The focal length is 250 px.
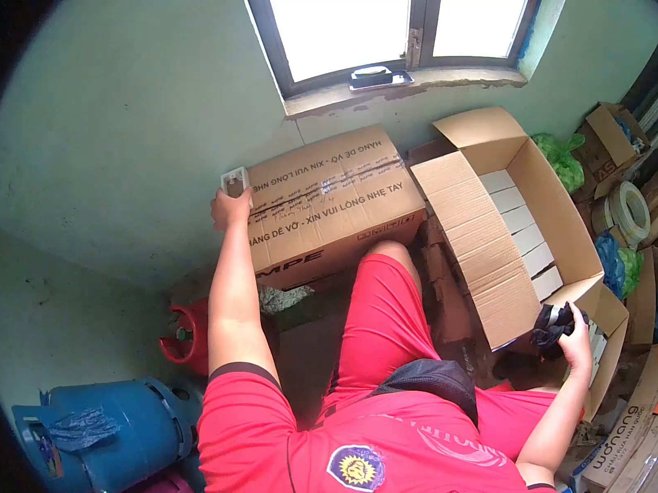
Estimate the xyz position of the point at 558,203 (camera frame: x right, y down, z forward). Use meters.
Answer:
(0.667, -0.137, 0.508)

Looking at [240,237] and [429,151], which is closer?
[240,237]

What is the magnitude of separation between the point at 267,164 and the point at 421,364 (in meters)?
0.630

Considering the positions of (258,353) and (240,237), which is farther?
(240,237)

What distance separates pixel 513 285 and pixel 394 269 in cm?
27.4

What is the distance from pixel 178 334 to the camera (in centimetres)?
67.5

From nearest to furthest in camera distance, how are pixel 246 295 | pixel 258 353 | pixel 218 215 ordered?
1. pixel 258 353
2. pixel 246 295
3. pixel 218 215

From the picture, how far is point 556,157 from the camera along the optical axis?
739 millimetres

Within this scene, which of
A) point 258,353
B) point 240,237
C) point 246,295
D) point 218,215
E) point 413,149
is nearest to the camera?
point 258,353

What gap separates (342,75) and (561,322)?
817mm

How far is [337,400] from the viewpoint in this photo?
45.8cm

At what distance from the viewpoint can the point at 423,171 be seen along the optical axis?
552 mm

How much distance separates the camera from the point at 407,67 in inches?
22.20

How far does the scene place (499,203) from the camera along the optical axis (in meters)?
0.725

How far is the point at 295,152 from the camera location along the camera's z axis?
668 millimetres

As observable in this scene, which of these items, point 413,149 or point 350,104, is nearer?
point 350,104

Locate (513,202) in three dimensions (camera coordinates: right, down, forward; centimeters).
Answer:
(63.0, -16.0, 69.5)

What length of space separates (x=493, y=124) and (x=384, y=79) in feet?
1.164

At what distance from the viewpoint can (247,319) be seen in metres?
0.384

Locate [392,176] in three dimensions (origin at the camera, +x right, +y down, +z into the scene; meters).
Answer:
(0.154, -0.173, 0.595)

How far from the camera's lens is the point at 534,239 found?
0.639 m

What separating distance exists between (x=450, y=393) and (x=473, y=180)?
0.473m

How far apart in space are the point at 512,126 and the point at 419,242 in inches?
19.47
